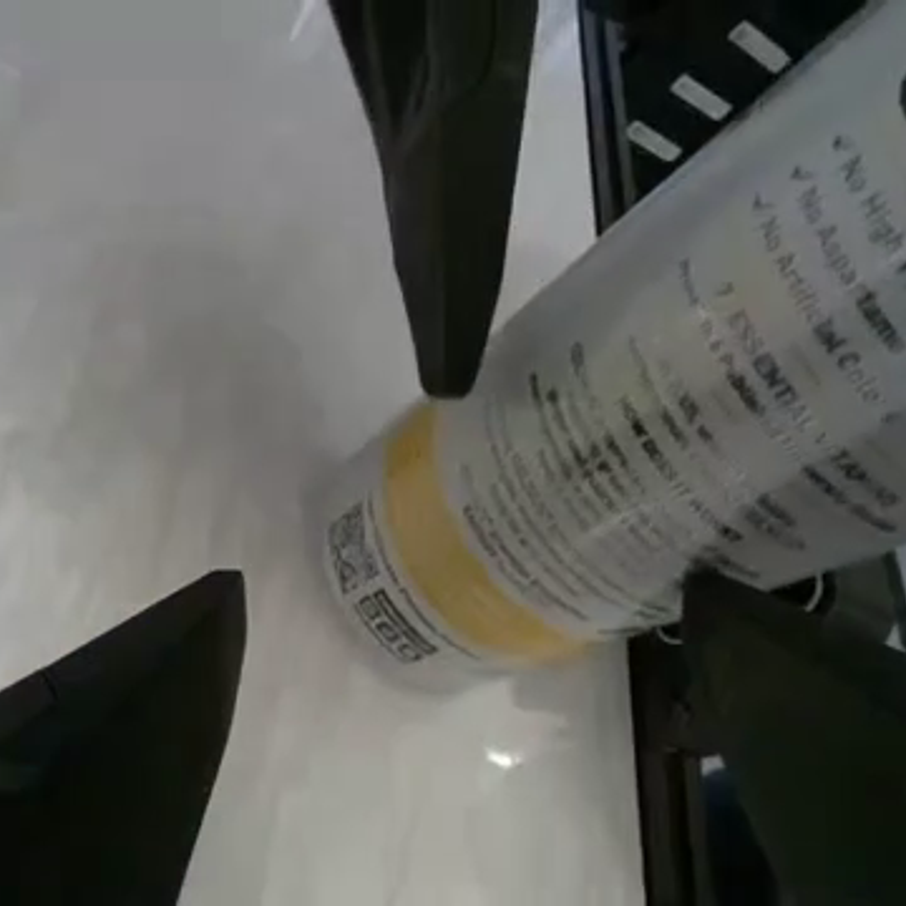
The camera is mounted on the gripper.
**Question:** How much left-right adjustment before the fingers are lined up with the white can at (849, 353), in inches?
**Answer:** 1.5 in to the right

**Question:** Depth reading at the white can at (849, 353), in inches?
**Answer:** 3.3 in

